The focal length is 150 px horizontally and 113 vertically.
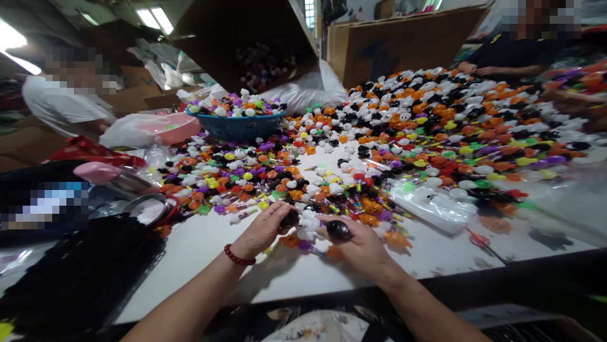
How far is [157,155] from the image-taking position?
673 mm

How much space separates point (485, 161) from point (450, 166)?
90mm

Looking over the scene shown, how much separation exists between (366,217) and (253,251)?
277 millimetres

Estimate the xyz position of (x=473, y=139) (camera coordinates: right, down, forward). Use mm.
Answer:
(537, -132, 463)

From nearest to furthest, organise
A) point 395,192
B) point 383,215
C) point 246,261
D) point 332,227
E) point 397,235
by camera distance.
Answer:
1. point 332,227
2. point 246,261
3. point 397,235
4. point 383,215
5. point 395,192

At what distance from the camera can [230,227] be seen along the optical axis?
43.0cm

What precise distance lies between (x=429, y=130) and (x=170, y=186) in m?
0.95

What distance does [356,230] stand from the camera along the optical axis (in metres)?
0.23

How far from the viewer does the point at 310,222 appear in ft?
0.84

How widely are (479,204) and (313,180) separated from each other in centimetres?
44.5

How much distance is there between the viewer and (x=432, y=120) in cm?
52.5

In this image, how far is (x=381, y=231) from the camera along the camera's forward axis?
0.34 metres

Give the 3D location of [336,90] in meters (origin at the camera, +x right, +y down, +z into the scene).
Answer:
(0.189, -0.552, 0.767)

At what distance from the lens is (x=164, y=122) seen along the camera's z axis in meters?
0.75

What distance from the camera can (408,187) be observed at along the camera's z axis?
1.391 feet

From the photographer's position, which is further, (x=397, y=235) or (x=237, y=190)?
(x=237, y=190)

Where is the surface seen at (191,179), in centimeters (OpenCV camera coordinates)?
(-33.9, 3.2, 47.4)

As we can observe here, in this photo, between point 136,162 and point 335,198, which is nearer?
point 335,198

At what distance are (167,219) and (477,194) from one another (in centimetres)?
86.9

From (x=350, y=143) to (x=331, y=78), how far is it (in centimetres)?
47.6

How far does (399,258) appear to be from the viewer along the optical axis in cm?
33.0

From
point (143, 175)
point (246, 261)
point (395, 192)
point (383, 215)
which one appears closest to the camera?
point (246, 261)

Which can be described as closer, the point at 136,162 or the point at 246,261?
the point at 246,261
